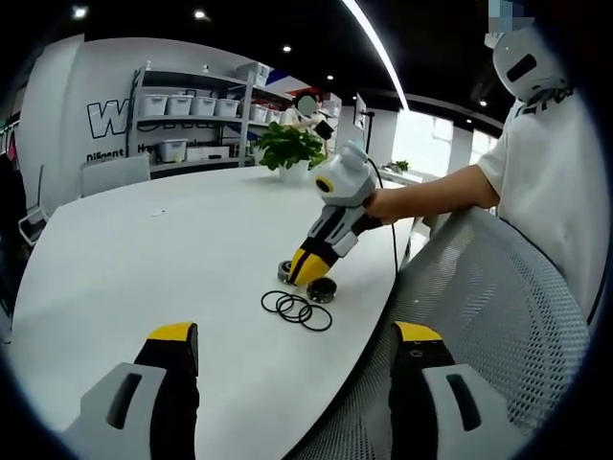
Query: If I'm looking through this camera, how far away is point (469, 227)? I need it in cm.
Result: 23.3 centimetres
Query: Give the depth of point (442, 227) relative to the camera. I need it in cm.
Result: 32.6 centimetres
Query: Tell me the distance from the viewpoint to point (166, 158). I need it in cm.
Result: 182.4 centimetres
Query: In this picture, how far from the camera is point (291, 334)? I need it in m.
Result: 0.215 metres
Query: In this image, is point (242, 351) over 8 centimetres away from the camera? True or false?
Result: true
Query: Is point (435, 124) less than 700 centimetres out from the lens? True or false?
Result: true
